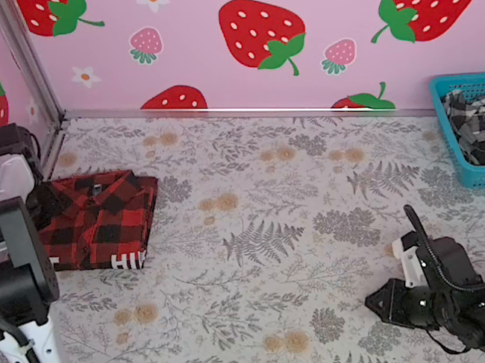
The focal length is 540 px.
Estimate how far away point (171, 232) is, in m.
1.04
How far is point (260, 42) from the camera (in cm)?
113.1
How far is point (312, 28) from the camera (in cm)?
110.5
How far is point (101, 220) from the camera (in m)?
1.00
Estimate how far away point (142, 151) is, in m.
1.17
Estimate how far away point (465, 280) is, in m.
0.73
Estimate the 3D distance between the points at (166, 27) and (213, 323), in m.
0.59
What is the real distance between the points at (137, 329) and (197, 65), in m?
0.56
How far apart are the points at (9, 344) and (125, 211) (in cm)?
44.5
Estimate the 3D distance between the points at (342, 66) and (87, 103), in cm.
58.2
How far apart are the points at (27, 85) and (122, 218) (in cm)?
40.2
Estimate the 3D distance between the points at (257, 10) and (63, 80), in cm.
46.1
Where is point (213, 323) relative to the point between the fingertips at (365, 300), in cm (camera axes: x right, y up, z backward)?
-25.7, -4.2, -1.4
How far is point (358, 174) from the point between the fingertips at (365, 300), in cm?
30.1
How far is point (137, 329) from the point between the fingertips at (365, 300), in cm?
38.7
